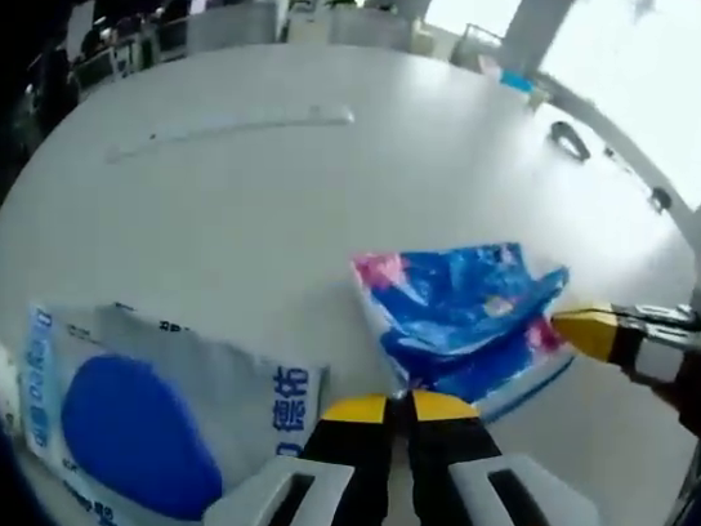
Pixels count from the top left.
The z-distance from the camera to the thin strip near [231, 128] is ten inches.
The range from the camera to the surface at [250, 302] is six inches.
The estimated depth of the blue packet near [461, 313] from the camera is five inches.
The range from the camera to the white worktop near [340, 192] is eight inches.
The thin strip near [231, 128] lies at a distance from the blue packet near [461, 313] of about eleven inches.
